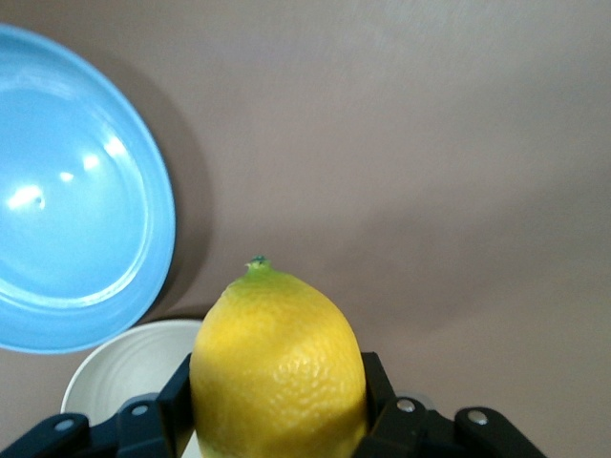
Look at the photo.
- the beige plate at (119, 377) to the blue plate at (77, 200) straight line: 13.9 centimetres
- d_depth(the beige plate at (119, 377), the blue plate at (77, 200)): 4.0 centimetres
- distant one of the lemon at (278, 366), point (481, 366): point (481, 366)
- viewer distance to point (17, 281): 26.1 centimetres
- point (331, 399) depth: 12.0 centimetres
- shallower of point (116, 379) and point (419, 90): point (419, 90)
